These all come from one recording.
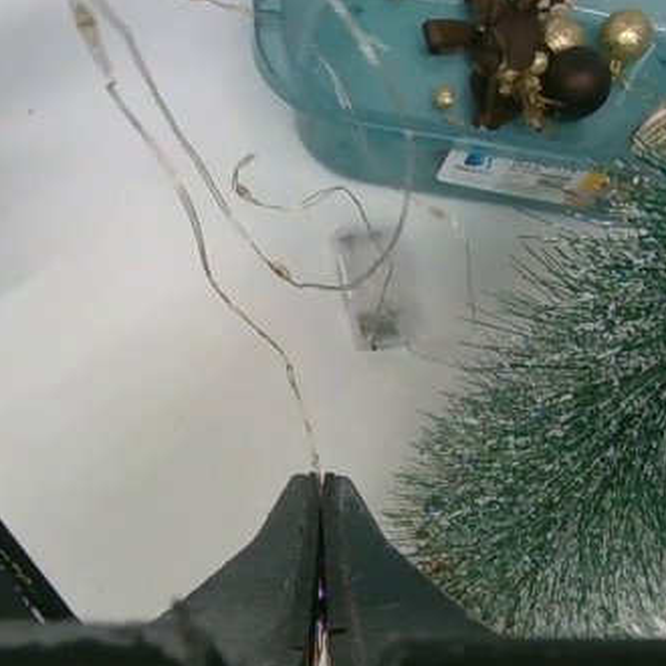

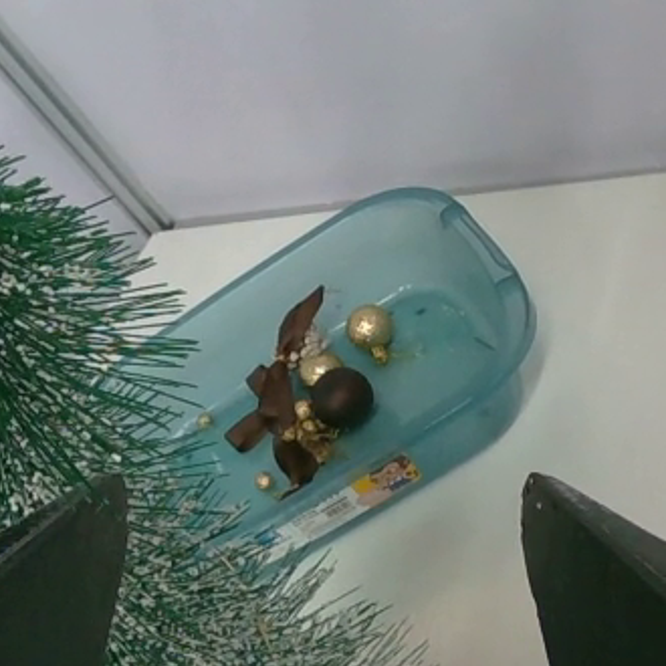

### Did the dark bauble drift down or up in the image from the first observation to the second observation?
Down

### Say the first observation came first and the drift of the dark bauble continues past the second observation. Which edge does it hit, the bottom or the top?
The bottom

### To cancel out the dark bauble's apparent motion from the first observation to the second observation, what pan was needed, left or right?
Left

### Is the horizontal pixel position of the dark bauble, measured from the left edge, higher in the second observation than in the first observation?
No

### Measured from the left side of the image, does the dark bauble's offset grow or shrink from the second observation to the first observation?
Grow

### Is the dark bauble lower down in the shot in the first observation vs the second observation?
No

